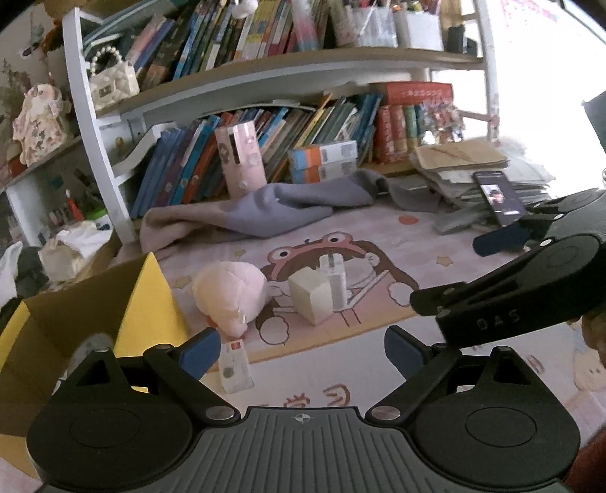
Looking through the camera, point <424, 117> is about 58.1 cm away.
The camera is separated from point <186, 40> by 44.7 cm.
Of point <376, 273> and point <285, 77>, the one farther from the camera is point <285, 77>.
